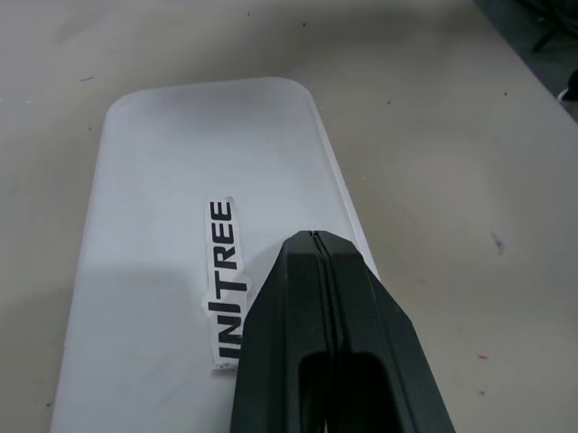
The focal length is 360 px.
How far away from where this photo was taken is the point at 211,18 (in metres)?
0.223

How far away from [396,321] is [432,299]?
62mm

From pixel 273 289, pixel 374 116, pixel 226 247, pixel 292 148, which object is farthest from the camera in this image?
pixel 374 116

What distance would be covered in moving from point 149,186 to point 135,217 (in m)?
0.012

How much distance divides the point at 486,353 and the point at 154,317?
9.9 centimetres

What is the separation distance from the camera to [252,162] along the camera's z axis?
0.121 meters

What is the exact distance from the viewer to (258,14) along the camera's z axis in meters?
0.222

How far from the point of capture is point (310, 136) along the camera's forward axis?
0.133m

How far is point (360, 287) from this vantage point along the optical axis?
0.222ft

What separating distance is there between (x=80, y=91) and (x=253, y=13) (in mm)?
113

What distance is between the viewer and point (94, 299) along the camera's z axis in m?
0.092

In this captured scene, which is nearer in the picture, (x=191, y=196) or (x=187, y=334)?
(x=187, y=334)

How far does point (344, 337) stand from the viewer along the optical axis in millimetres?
60

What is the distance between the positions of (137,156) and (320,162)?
0.063 m

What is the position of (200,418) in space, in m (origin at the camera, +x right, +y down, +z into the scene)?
(-0.018, 0.042, 0.075)

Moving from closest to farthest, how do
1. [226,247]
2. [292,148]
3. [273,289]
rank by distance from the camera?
[273,289], [226,247], [292,148]

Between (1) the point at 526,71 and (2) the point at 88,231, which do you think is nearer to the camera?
(2) the point at 88,231

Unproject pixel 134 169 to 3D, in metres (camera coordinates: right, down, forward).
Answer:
(-0.051, -0.016, 0.119)

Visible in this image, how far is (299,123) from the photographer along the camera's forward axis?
0.447ft

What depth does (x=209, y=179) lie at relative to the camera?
0.382ft

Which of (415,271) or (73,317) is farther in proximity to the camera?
(415,271)

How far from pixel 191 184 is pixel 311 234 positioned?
4.6cm

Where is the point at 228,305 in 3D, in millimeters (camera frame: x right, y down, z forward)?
(-15, 22, 90)
